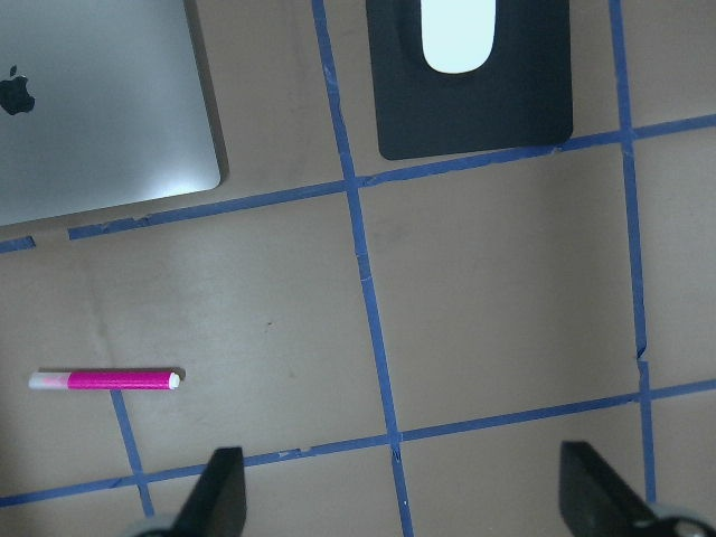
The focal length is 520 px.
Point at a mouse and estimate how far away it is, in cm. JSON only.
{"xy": [457, 30], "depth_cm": 41.2}
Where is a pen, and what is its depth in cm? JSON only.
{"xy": [104, 380], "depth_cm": 46.7}
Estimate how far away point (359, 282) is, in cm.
46.4
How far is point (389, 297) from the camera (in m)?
0.467
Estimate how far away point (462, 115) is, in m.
0.437
